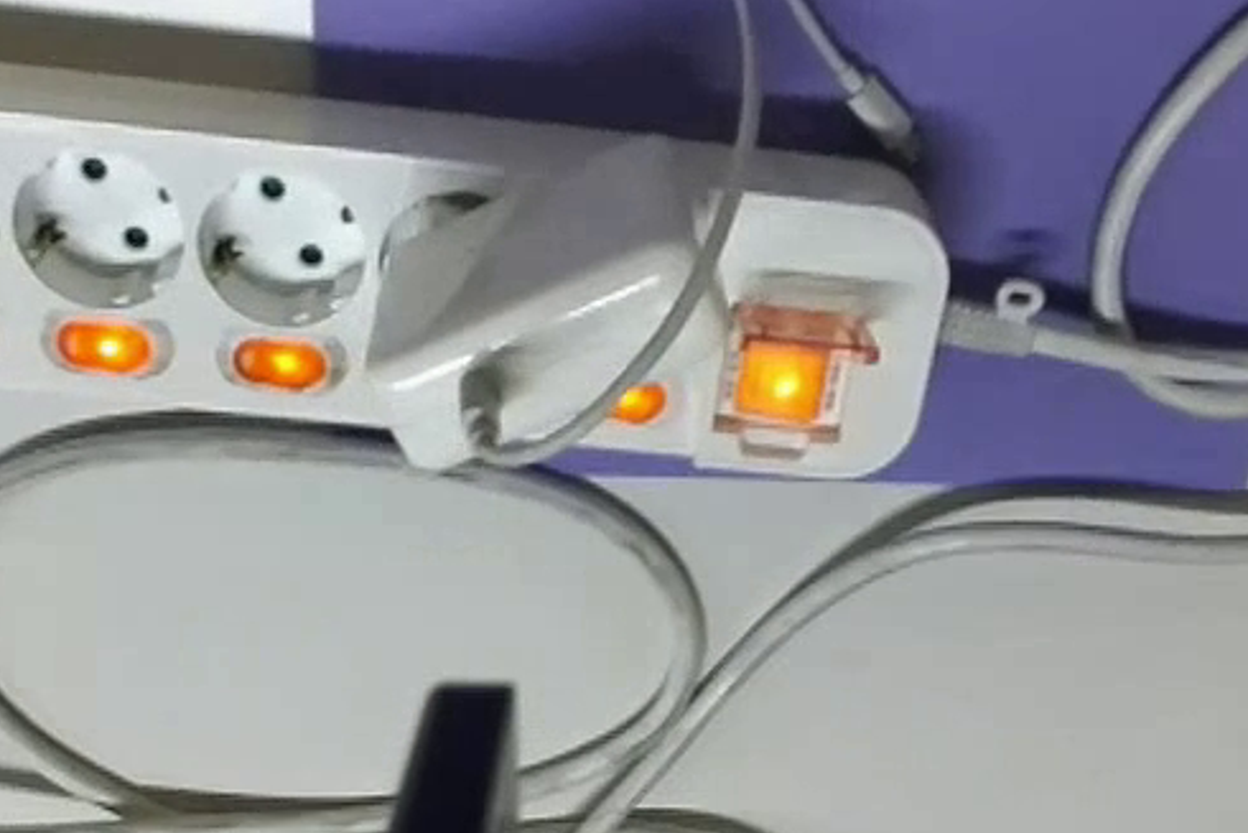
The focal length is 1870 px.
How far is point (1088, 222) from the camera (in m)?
0.486
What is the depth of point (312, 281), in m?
0.460
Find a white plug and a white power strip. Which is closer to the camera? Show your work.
White plug: pixel (536, 286), depth ≈ 37.1 cm
White power strip: pixel (108, 235), depth ≈ 45.2 cm
Depths: 37.1 < 45.2
Closer to the camera: white plug
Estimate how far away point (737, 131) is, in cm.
46.7
